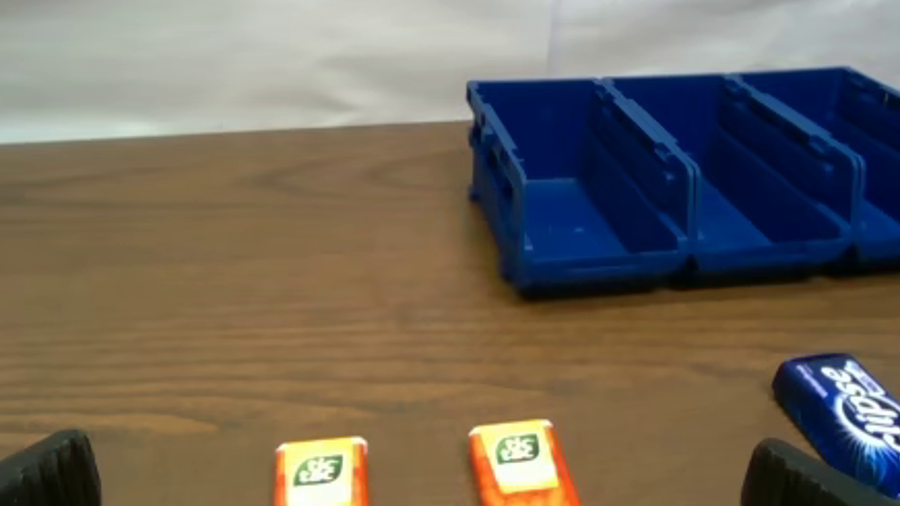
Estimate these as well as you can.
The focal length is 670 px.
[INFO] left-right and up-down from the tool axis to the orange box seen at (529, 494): 4.1 cm to the right, 14.2 cm down
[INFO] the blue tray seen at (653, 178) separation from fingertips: 34.5 cm
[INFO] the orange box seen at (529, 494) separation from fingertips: 19.4 cm
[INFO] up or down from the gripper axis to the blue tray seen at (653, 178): down
